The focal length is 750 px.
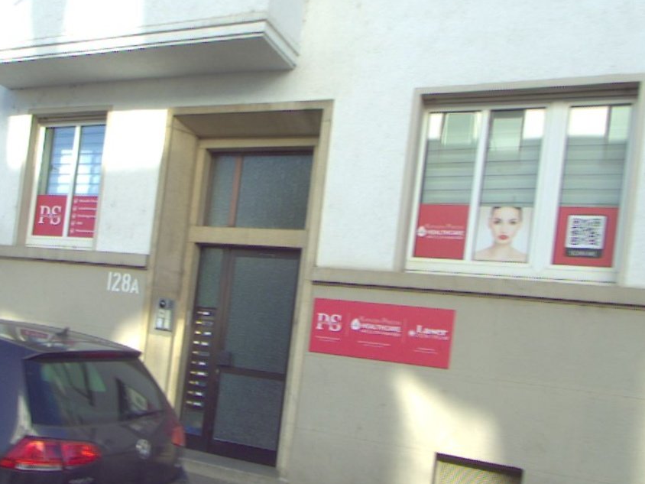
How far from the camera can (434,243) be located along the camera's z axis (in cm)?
741

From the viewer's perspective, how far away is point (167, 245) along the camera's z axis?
8218 mm

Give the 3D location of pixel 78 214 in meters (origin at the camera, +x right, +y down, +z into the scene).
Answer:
(-2.93, -0.35, 8.84)

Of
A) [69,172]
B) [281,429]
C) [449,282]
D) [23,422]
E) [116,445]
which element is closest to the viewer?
[23,422]

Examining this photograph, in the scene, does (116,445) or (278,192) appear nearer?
(116,445)

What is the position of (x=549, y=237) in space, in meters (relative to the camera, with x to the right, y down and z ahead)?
(1.90, -0.01, 7.10)

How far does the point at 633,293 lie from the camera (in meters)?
6.52

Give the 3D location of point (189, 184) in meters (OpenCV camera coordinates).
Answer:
(-1.49, -0.63, 8.46)

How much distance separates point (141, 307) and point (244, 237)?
52.7 inches

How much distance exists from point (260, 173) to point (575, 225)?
3227mm

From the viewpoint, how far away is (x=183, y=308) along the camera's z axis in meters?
8.33

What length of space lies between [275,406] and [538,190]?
3.19m

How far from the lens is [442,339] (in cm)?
697

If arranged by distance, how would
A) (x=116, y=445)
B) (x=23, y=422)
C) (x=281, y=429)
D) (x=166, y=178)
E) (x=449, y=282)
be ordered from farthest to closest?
(x=166, y=178)
(x=281, y=429)
(x=449, y=282)
(x=116, y=445)
(x=23, y=422)

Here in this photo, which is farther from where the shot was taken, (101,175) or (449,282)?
(101,175)

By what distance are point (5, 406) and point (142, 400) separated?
926 millimetres

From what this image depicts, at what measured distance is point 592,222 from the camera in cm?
700

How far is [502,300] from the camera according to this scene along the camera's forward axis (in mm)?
6852

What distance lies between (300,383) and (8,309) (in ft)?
12.7

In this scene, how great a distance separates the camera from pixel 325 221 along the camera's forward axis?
7557 millimetres

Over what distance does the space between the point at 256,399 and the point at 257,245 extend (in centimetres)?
159

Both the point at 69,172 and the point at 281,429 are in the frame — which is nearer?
the point at 281,429

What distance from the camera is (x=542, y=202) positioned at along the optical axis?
282 inches
